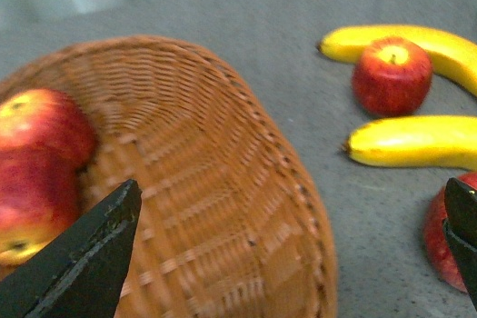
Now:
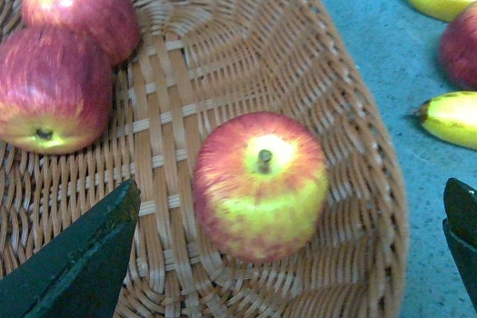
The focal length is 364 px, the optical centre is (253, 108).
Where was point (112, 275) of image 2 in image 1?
on the gripper
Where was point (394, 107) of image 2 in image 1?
[326, 147]
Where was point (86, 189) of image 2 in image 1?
hidden
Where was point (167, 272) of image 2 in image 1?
out of view
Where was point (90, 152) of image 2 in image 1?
hidden
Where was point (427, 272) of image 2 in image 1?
[379, 285]
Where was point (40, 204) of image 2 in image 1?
hidden
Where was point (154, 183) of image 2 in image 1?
hidden
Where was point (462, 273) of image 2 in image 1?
on the gripper
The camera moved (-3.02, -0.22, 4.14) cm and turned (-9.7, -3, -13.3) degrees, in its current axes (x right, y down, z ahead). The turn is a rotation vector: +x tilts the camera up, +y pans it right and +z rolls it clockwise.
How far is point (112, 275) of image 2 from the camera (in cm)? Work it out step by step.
Match in image 1: it moves with the camera, so can't triangulate
Estimated depth ~ 8.4 cm
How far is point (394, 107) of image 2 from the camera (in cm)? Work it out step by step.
Match in image 1: (326, 147)
Lens distortion: small
Corrected for the turn = (326, 147) rotated by (9.7, 3, 13.3) degrees = (341, 104)
Disparity in x = 341 - 394 = -53 px
Pixels from centre = 341 - 253 = 88 px
Depth = (focal length * move right - pixels from centre * move ahead) / disparity = (364 * (-3.02) - 88 * 4.14) / (-53) = (-1099.28 - 364.32) / (-53) = -1463.6 / (-53) = 27.6 cm
